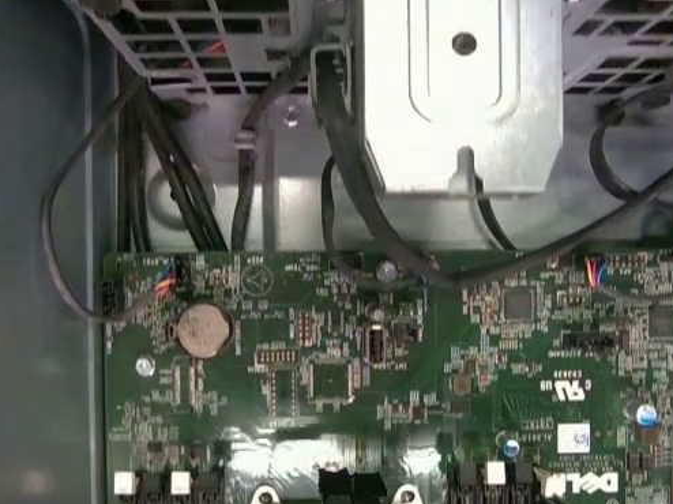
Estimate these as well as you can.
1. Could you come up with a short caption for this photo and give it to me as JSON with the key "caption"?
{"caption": "Inside an electronic device, with a green circuit board and dark cables"}
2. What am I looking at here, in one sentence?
This is the inside of an electronic device, with a green circuit board covered in small components, dark cables running above it, and a silver metal bracket at the top.
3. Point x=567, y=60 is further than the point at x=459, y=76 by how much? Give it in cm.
~5.7 centimeters
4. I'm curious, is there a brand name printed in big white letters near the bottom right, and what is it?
Yes, Dell
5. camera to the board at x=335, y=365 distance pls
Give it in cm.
~21.1 centimeters
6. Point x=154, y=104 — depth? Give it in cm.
~21.6 centimeters
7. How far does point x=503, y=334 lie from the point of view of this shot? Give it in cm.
~21.5 centimeters
